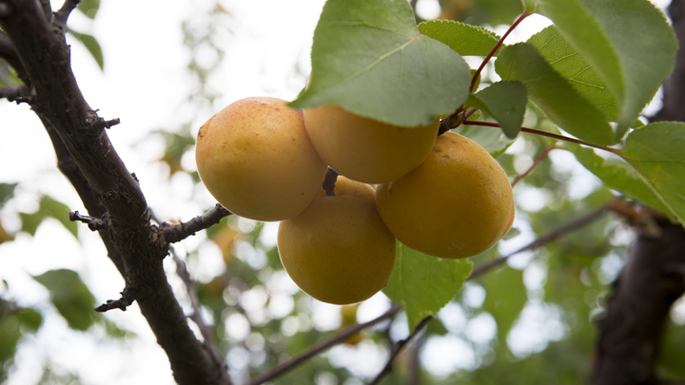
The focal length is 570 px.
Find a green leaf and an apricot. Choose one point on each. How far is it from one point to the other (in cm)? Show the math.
Green leaf: at (554, 93), depth ≈ 17.8 cm
Apricot: at (449, 201), depth ≈ 19.7 cm
Offset in the image plane ≈ 4.4 cm
Depth offset = 19.7 − 17.8 = 1.9 cm
Total distance = √(offset in the image plane² + depth offset²) = √(4.4² + 1.9²) = 4.8 cm
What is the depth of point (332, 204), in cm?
21.9
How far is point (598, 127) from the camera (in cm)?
18.0
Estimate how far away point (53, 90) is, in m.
0.169
